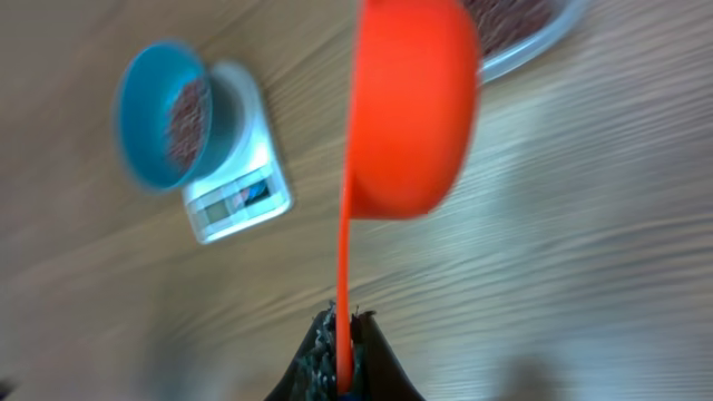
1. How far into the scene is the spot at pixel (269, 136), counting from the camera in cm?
45.1cm
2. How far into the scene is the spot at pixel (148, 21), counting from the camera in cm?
58.6cm
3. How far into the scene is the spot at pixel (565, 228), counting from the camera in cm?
32.1cm
